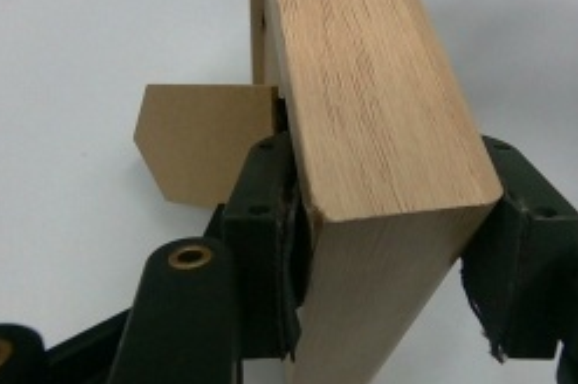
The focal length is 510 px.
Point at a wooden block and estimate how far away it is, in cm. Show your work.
Pixel: (403, 188)
Edge pixels: (294, 140), (474, 124)
Size in the image = sqrt((474 - 294)^2 + (140 - 124)^2) = 181 px
Real size ≈ 2.4 cm
Distance from the camera = focal length * real size / size in the image = 510 * 2.4 / 181 = 6.8 cm
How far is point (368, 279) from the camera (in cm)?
7.4
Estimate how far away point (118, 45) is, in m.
0.26
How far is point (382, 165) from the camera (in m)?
0.06
